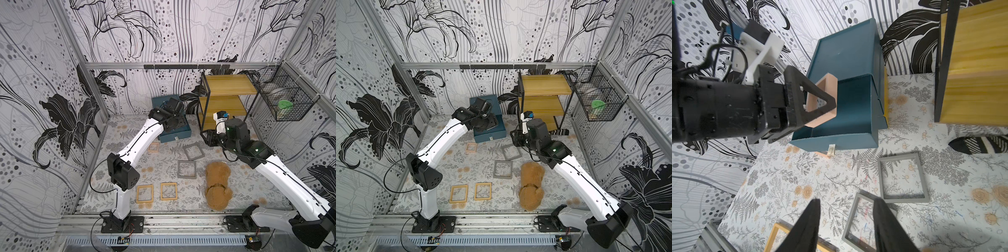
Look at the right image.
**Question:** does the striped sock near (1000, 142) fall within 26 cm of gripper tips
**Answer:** no

